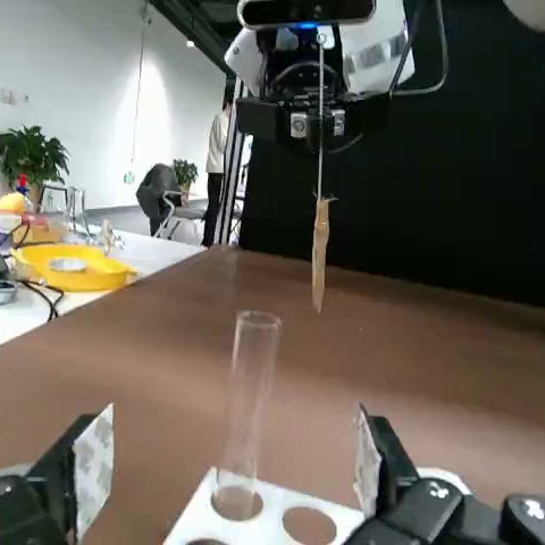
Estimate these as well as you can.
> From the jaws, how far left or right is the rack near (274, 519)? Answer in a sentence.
The side-to-side move that centers the gripper on the rack near (274, 519) is 1.4 centimeters right.
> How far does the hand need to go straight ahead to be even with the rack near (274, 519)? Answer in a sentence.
Depth-wise, along the approach, the rack near (274, 519) lies in front of the fingers by 1.9 centimeters.
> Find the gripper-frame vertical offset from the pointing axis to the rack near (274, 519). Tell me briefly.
Move the gripper 5.2 centimeters down.
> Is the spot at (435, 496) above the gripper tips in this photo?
No.
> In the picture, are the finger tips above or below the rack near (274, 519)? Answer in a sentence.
In the picture, the finger tips are above the rack near (274, 519).
